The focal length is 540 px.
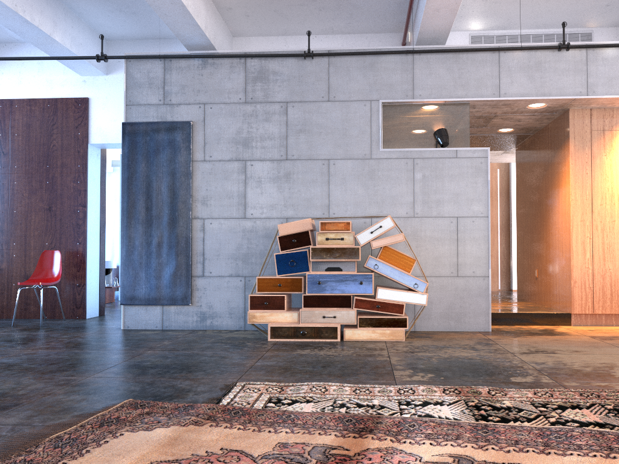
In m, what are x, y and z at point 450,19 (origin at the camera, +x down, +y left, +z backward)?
(-2.46, -1.29, -5.85)

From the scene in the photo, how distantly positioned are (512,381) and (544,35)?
5460 mm

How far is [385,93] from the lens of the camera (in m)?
6.35

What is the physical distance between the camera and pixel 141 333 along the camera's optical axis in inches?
239

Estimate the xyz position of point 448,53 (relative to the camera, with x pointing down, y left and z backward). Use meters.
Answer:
(-2.24, -1.37, -6.31)

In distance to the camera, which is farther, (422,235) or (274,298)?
(422,235)

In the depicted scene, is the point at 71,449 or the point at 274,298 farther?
the point at 274,298

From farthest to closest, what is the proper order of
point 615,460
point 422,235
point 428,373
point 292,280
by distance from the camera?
1. point 422,235
2. point 292,280
3. point 428,373
4. point 615,460

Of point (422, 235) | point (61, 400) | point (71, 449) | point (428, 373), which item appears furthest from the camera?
point (422, 235)

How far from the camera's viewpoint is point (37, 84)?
7693 millimetres

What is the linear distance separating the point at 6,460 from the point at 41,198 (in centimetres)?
625

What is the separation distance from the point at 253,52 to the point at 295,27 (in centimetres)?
108

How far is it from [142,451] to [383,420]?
1134 millimetres

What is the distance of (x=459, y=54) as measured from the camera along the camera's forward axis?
630 centimetres

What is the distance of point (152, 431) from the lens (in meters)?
2.55

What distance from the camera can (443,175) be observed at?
628 cm

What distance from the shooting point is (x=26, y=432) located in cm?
263

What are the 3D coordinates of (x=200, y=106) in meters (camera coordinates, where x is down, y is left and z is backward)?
(-1.66, 1.60, -6.47)

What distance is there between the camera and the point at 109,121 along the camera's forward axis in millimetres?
7615

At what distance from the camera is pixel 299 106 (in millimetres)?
6401

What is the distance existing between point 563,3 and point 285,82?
3546 mm

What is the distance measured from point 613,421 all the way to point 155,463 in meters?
2.23
